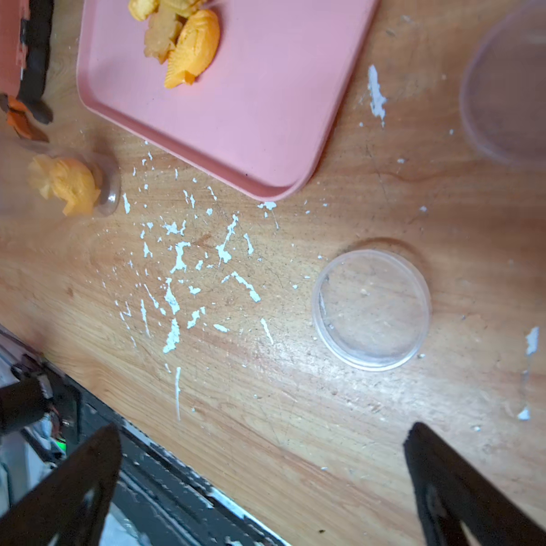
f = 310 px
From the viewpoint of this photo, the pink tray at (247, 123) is 0.22 meters away.
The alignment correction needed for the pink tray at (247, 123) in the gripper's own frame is 0.01 meters left and 0.08 meters up.
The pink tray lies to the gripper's left.
